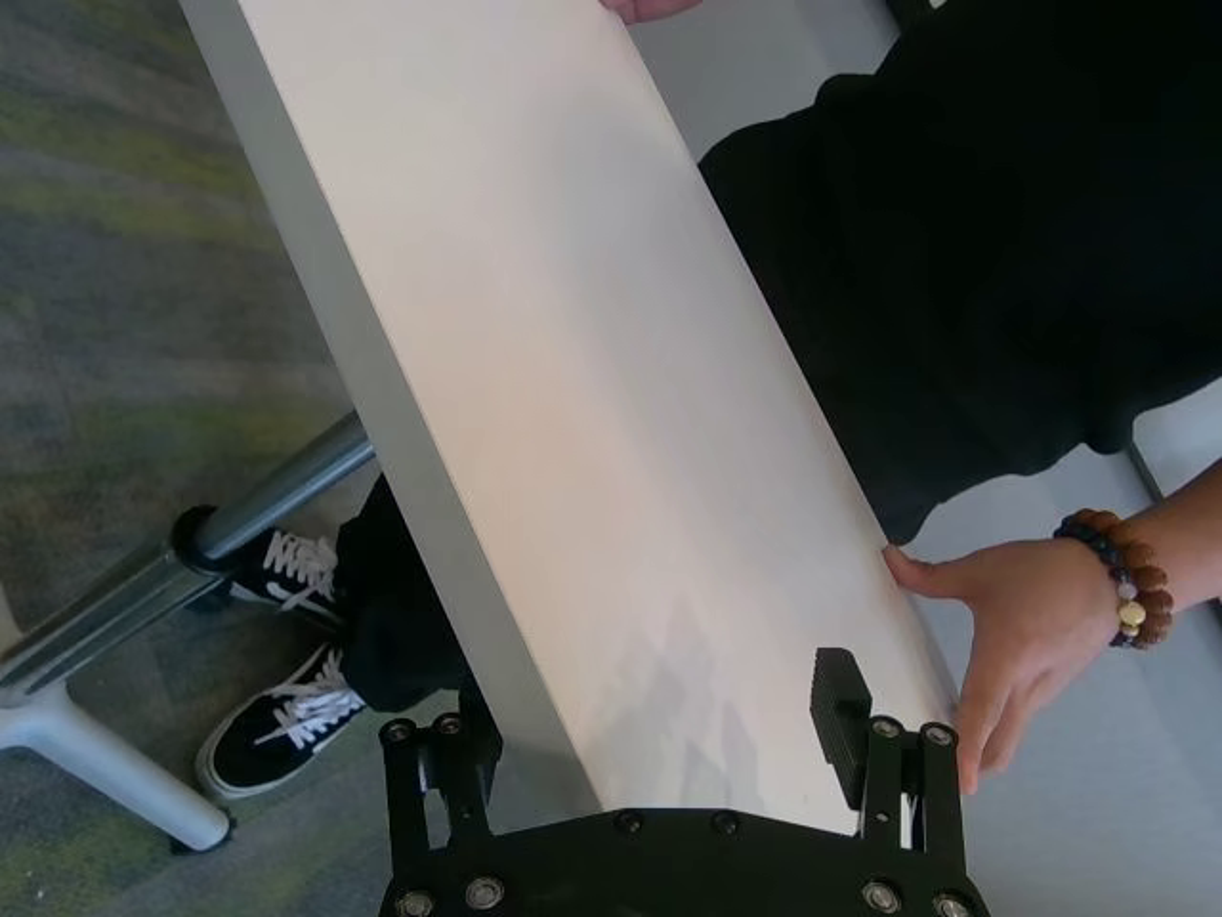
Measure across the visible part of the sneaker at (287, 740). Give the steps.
Physical size ≈ 9.9 cm
Edges: (256, 697), (304, 764)
Apparent size = √((304 - 256)² + (764 - 697)²) = 82 px
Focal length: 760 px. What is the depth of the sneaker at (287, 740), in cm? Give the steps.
Distance = focal length × physical size / apparent size = 760 × 9.9 / 82 = 91.8 cm
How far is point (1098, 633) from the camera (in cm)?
40.9
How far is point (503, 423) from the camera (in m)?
0.171
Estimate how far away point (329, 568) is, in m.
0.963
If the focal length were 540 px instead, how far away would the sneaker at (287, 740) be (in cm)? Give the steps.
Distance = focal length × physical size / apparent size = 540 × 9.9 / 82 = 65.2 cm
